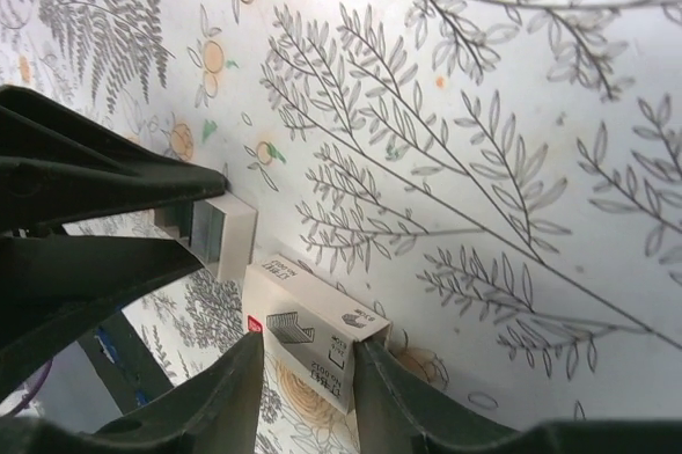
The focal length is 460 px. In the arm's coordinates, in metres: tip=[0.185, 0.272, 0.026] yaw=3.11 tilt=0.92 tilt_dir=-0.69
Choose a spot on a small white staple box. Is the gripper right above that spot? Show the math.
Small white staple box: at (309, 323)
Going straight down, the gripper lands at: (307, 341)
Gap right in the image ≈ 0.003 m
Gap up in the image ≈ 0.008 m
Image right, in the arm's axes = (cos(yaw), sin(yaw)) = (cos(3.11), sin(3.11)) = (-1.000, 0.032)
Image up, in the arm's axes = (-sin(yaw), cos(yaw)) = (-0.032, -1.000)
Move = gap right × image right + gap up × image up = 0.003 × (-1.000, 0.032) + 0.008 × (-0.032, -1.000) = (-0.003, -0.008) m
Target = tip + move = (0.185, 0.272) + (-0.003, -0.008) = (0.182, 0.264) m
Distance to move = √((-0.003)² + (-0.008)²) = 0.009 m
Lined up (within 0.02 m)? 0.009 < 0.02, so yes
